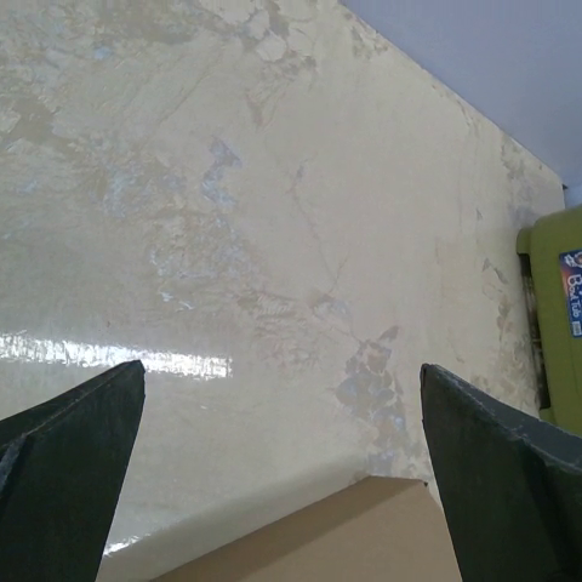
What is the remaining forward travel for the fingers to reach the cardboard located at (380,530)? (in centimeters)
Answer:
2.0cm
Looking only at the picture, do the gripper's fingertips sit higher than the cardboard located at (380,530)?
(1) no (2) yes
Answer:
2
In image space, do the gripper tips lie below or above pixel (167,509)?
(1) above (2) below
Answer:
1
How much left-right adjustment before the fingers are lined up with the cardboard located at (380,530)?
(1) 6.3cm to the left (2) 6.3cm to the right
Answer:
2
